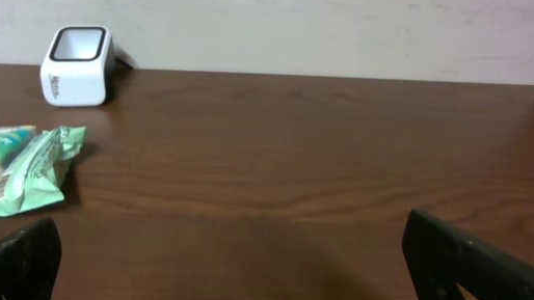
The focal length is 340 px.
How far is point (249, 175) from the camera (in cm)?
37.0
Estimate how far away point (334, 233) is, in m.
0.304
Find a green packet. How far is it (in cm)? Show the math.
Pixel: (26, 188)
Edges: (10, 215), (79, 128)
Apparent span = √((79 − 10)² + (215 − 128)²) = 111 px
Real span ≈ 10.6 cm
Distance = focal length × real span / apparent span = 340 × 10.6 / 111 = 32.5 cm
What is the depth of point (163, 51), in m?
0.603
